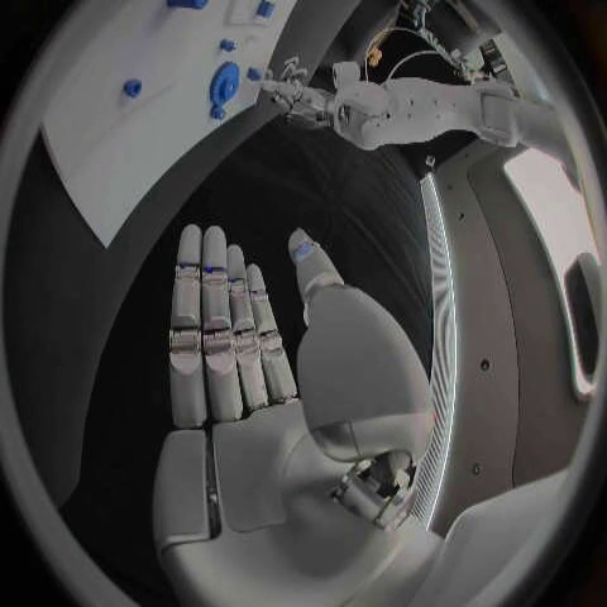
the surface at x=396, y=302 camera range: 96.0 cm
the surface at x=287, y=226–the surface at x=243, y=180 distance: 25.7 cm
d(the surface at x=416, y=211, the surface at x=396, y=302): 131.7 cm
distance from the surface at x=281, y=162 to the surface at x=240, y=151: 21.3 cm
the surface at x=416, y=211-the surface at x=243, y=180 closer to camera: The surface at x=243, y=180
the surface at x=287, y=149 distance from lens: 81.4 cm
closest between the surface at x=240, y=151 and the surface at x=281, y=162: The surface at x=240, y=151
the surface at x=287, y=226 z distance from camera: 69.3 cm
